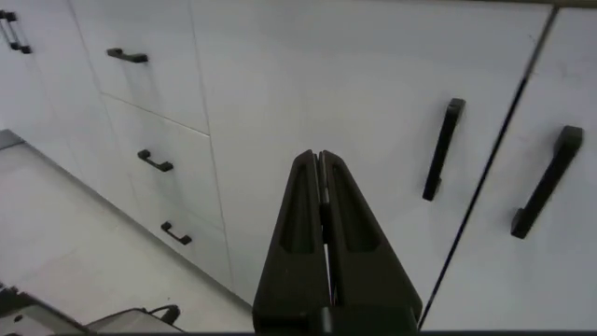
1. Which one's nearer, pixel [154, 35] or pixel [491, 253]?
Pixel [491, 253]
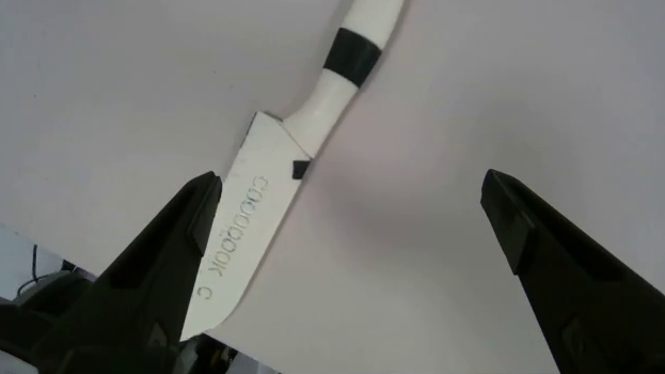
2. Which one's nearer, pixel [105, 123] or pixel [535, 293]?
Pixel [535, 293]
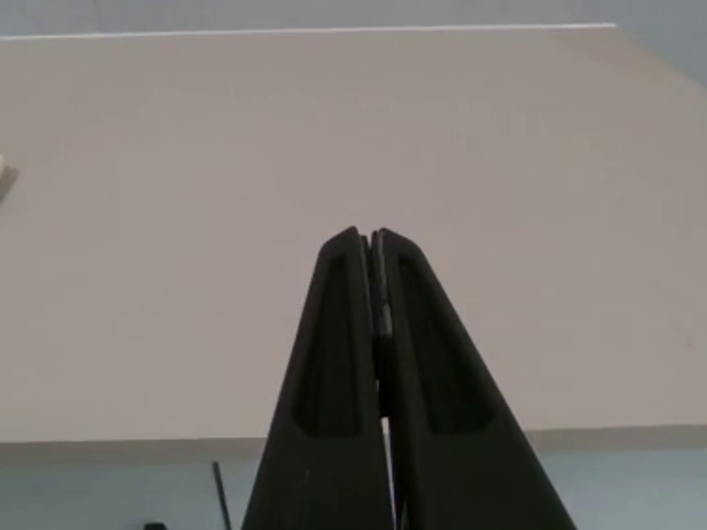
3. Which one's nearer, pixel [379, 127] or pixel [166, 483]?
Pixel [166, 483]
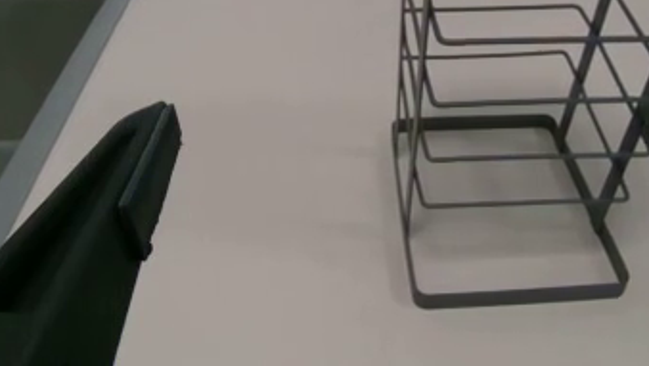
4. Which one's nearer, pixel [397, 119] or pixel [226, 365]?
Pixel [226, 365]
